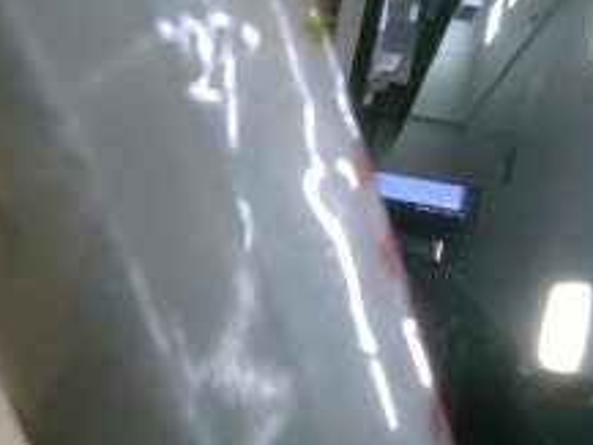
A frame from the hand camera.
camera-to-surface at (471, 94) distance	370 centimeters.
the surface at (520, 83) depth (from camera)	370 centimeters.
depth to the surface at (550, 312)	304 centimeters.
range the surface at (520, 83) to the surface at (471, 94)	29 centimeters.
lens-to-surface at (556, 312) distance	300 centimeters.
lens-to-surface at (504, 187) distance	366 centimeters.
